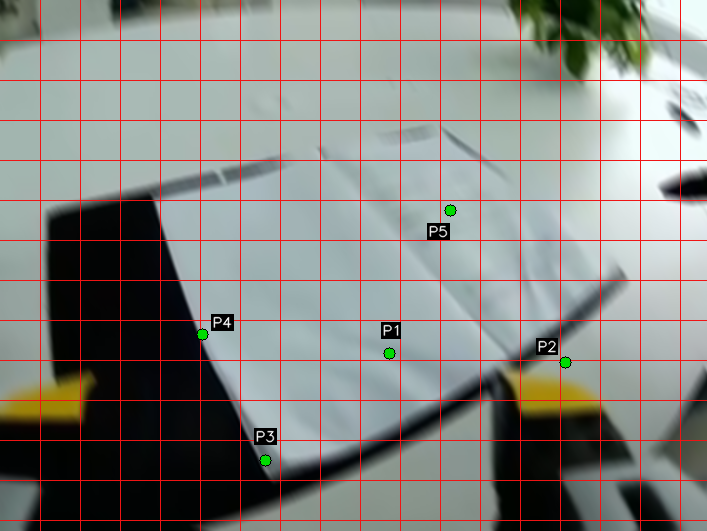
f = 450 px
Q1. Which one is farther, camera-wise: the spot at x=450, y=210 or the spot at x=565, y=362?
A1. spot at x=450, y=210

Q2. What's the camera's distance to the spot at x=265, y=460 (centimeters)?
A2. 24.3

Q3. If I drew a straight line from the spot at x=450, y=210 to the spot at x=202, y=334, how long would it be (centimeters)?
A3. 26.1

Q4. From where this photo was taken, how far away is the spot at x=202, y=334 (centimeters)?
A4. 30.0

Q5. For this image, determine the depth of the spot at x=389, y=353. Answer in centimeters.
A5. 30.7

